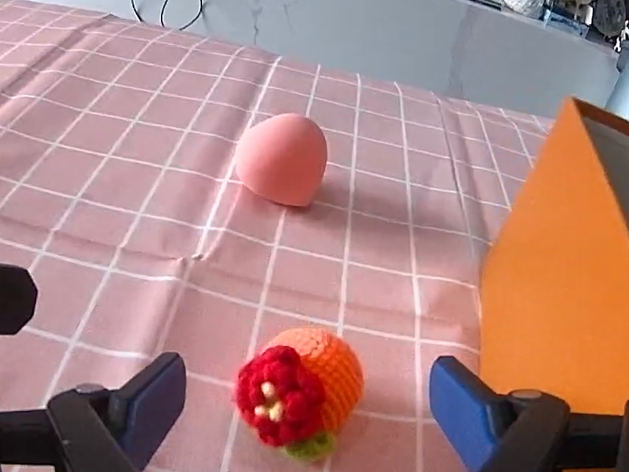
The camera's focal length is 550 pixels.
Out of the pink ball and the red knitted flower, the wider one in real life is the pink ball.
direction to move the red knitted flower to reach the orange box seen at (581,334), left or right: right
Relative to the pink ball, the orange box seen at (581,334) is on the right in the image.
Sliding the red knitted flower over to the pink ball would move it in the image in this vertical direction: up.
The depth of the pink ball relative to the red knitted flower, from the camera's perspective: farther.
